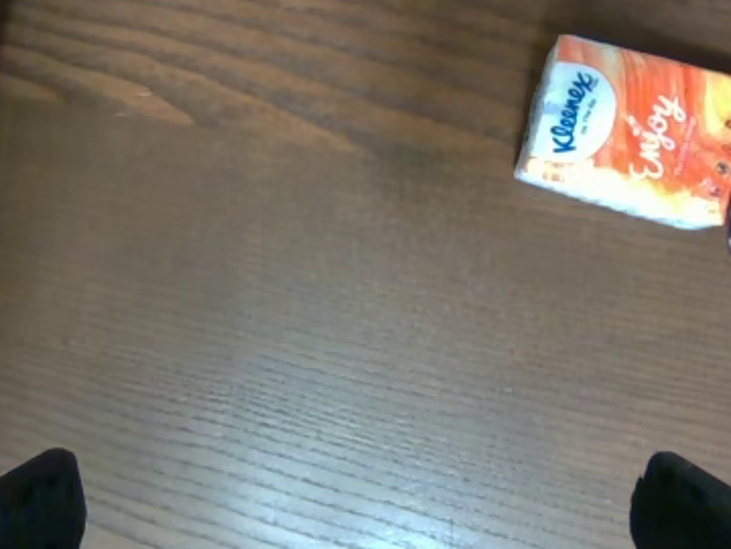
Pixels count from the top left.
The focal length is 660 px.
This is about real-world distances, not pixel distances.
The straight-line distance between point (622, 226) and point (13, 460) is 278 mm.
Looking through the camera, point (305, 450) is about 277 mm away.
The distance from point (669, 519) to point (90, 358) is 253 mm.
Judging by eye, point (445, 360) is 271 mm from the camera.
In this image, the depth of point (622, 226) is roughly 263 mm.
